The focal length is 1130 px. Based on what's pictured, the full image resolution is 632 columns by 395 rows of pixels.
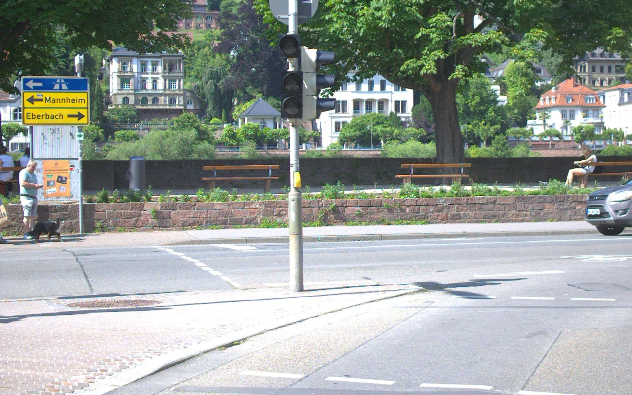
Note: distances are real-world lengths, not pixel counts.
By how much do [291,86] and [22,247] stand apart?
11701 millimetres

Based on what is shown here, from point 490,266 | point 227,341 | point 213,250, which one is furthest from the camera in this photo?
point 213,250

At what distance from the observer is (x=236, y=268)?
17.8 meters

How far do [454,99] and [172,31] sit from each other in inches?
403

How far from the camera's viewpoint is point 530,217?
28.9 metres

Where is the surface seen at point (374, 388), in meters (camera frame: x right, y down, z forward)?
(0.44, 1.42, 8.27)

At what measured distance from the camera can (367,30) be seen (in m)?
32.8

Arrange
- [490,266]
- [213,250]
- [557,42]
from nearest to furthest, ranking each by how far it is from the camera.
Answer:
[490,266], [213,250], [557,42]

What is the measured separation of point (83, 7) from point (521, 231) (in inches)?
474

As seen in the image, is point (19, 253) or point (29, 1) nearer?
point (19, 253)

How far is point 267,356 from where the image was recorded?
31.0 feet

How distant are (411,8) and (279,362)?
24.3 meters

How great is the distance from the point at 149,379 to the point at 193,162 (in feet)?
91.4

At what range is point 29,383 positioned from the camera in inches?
315

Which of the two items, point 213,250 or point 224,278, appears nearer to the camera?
point 224,278

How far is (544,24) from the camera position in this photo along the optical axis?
32346 mm

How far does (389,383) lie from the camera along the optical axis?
8434 millimetres

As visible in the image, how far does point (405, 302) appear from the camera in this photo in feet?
43.1

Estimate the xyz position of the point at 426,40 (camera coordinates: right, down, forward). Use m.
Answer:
(3.27, -4.41, 32.83)

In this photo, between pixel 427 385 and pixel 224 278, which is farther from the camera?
pixel 224 278

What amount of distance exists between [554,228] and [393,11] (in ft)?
30.6

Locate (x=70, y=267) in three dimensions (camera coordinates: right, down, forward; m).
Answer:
(-3.79, 1.15, 17.58)

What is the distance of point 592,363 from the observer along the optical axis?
9367 millimetres
